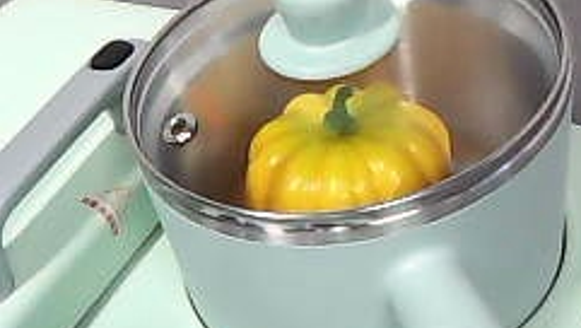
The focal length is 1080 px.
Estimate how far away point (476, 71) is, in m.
0.415
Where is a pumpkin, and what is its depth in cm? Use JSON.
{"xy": [345, 148], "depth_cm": 41.9}
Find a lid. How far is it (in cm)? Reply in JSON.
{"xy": [432, 20], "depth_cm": 42.0}
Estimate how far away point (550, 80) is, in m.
0.370
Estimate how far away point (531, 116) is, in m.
0.382
